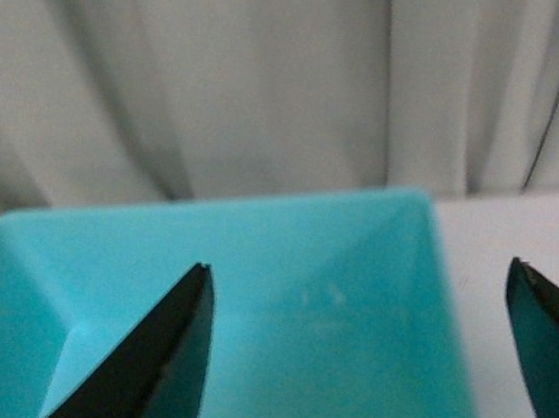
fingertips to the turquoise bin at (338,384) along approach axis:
14.4cm
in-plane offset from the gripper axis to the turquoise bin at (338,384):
1.5cm right / 21.8cm down
